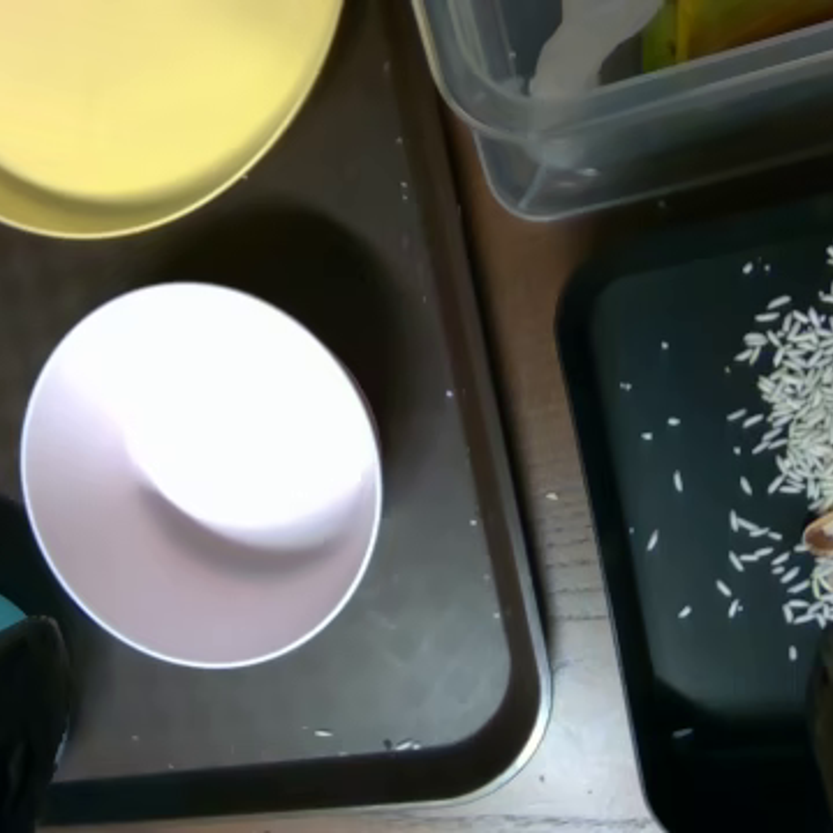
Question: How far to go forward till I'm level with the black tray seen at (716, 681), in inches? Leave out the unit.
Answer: 4.8

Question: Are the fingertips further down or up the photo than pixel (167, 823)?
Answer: up

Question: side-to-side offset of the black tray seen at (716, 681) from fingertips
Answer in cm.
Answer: right by 9.6

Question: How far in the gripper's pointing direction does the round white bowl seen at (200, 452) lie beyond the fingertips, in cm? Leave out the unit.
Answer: 17.2

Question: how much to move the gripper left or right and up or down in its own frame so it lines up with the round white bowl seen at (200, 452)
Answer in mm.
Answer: left by 85 / down by 56

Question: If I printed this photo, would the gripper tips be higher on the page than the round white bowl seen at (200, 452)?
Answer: no

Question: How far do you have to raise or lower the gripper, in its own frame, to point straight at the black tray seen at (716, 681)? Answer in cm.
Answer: down by 11.6

